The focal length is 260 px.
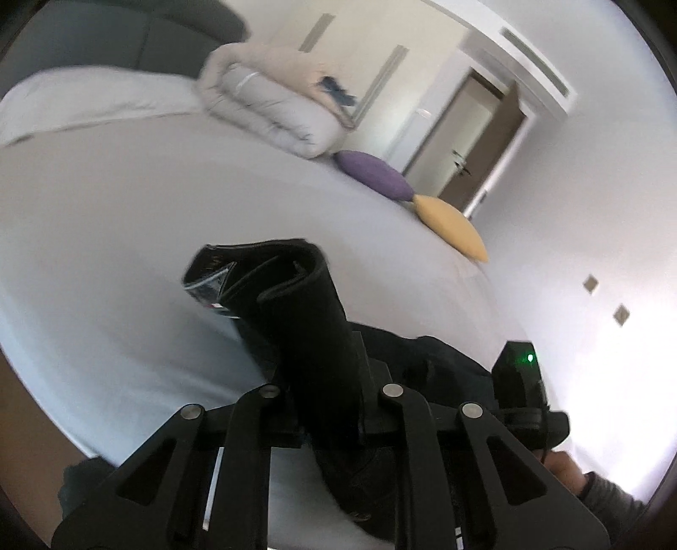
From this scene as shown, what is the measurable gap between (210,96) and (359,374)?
1.287 m

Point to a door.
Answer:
[482, 140]

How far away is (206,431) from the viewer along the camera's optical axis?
6.3 cm

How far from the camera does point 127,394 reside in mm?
142

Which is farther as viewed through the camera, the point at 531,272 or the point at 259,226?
the point at 531,272

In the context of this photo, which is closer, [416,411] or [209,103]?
[416,411]

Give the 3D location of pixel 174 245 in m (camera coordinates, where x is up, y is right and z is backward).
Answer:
(0.045, -0.205, -0.285)

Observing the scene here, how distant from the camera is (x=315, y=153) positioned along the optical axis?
2.994ft

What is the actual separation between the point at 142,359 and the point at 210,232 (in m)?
0.216

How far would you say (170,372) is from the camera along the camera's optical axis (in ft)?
0.589

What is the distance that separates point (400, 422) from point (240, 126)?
3.754 feet

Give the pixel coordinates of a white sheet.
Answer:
(127, 212)

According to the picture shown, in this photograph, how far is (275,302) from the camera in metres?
0.066

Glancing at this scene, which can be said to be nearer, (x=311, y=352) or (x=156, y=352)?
(x=311, y=352)

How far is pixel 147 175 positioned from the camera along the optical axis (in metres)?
0.347

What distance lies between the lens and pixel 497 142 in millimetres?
2310

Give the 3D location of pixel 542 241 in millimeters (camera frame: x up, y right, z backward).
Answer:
(342, 1831, -1733)

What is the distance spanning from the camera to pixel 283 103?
818 mm
